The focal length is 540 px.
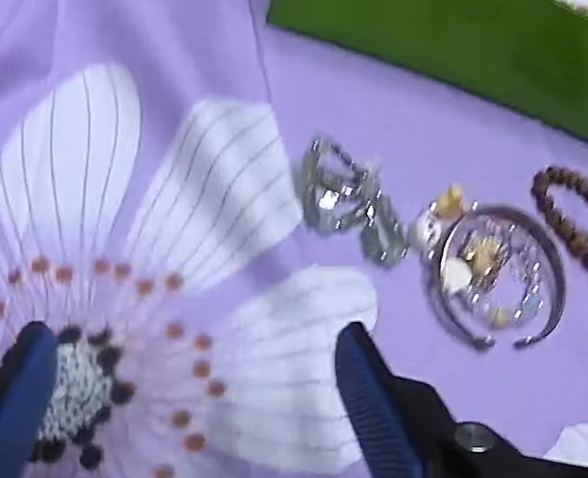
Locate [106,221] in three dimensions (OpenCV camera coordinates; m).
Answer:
(-0.067, -0.006, 0.187)

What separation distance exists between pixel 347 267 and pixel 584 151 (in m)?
0.182

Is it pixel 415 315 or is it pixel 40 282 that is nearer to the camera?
pixel 40 282

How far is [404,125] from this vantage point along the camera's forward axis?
0.819 ft

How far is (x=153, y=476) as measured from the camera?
15.2 cm

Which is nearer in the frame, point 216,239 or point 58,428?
point 58,428

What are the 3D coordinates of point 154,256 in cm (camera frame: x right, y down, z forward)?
(-4.9, 0.6, 18.7)

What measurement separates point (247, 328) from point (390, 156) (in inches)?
4.10

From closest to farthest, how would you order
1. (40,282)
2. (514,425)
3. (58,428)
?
(58,428), (40,282), (514,425)

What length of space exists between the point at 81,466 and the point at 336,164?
15.3 cm

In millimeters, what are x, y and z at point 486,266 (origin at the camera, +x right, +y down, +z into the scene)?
(79, 12, 211)

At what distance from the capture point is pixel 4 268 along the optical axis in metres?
0.166

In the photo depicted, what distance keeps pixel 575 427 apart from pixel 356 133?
164 mm

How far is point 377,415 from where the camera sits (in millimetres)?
98

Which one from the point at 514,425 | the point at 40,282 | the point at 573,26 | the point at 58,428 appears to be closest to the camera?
the point at 58,428

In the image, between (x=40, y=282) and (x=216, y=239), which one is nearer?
(x=40, y=282)

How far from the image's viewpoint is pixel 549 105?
27.1cm

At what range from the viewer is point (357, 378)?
0.111 m

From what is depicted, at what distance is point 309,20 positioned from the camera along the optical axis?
25.2 cm

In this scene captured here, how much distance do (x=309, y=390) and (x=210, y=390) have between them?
1.31 inches

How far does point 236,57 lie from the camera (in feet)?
0.734

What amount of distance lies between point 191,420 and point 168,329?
1.25 inches

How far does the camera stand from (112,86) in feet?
0.696
